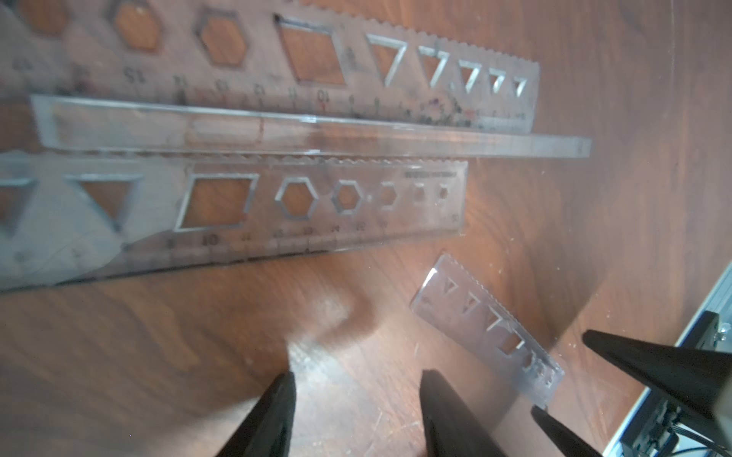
How far ahead of the fingertips is the wavy-edged stencil ruler at 278,56, measured along the gripper's pointing direction? Round it.
Roughly 3 centimetres
Is the wavy-edged stencil ruler at 278,56 found on the right side of the jaws from the camera's view? Answer yes or no.
No
